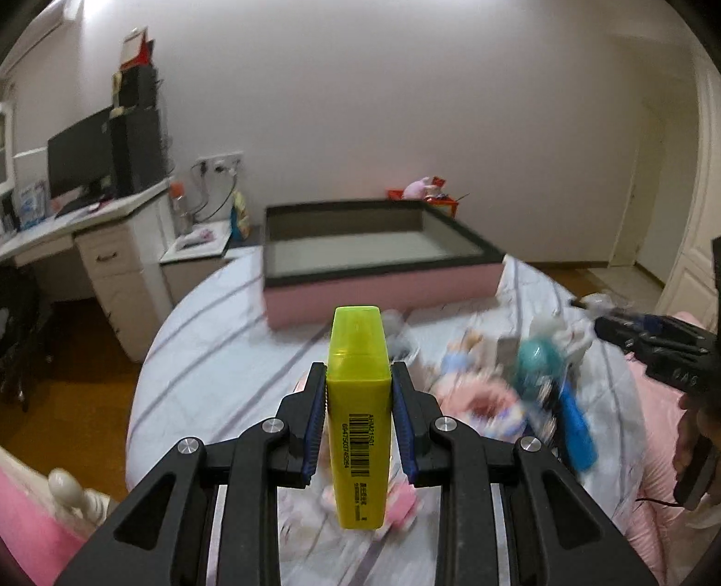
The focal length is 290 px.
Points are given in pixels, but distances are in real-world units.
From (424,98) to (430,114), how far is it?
0.306 ft

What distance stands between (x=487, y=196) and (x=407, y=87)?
83.1 cm

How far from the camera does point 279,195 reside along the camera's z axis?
4.366 ft

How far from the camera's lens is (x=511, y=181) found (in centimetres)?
157.4

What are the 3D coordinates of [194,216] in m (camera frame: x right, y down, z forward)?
(-0.847, -0.394, 1.247)

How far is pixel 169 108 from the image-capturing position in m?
0.921

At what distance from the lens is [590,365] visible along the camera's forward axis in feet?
0.729

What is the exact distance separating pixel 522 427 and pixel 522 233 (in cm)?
207.7

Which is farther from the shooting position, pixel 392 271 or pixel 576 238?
pixel 576 238

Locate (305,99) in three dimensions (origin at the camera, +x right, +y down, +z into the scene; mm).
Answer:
(-253, -913, 1100)

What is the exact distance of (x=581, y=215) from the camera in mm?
1865

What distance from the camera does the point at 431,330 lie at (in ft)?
0.902

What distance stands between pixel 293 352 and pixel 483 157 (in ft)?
5.531

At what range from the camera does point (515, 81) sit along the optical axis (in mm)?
1195

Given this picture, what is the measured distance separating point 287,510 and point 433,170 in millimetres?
1607

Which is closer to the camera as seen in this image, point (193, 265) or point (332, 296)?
point (332, 296)

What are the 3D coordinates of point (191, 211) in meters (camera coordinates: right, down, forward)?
(-0.859, -0.421, 1.228)

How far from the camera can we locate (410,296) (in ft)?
0.994

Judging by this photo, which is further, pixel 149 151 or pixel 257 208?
pixel 257 208

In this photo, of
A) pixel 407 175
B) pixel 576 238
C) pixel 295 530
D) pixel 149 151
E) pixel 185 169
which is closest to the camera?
pixel 295 530

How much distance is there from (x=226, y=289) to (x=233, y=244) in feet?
3.143

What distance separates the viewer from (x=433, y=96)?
1207 millimetres

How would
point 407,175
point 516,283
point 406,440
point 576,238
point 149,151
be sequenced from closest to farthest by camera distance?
1. point 406,440
2. point 516,283
3. point 149,151
4. point 407,175
5. point 576,238
